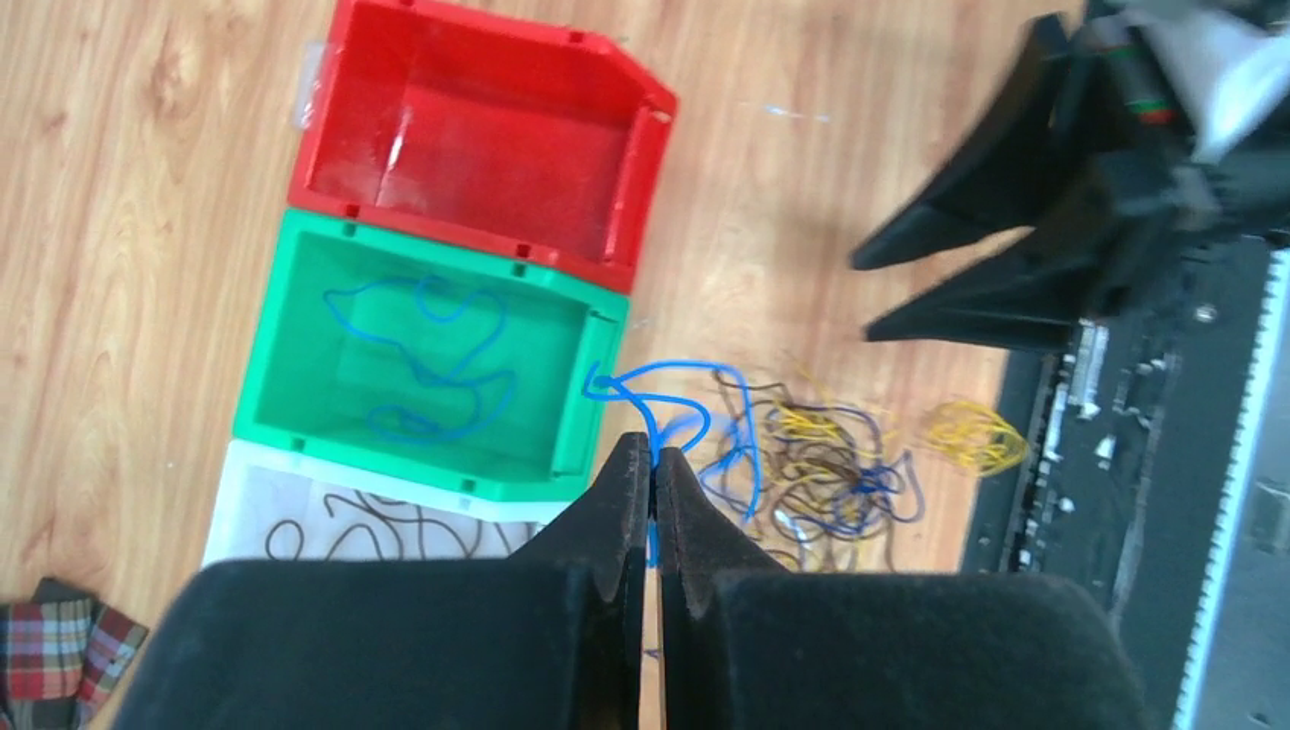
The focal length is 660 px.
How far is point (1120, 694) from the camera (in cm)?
3.1
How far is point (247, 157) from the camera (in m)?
0.407
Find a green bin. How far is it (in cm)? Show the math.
Pixel: (571, 418)
Edge pixels: (260, 323), (594, 402)
Span in the image = √((594 − 260)² + (402 − 323)²) = 343 px
Physical span ≈ 17.6 cm
Depth = focal length × physical span ÷ span in the image = 660 × 17.6 ÷ 343 = 33.9 cm
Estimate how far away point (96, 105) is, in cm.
40.4
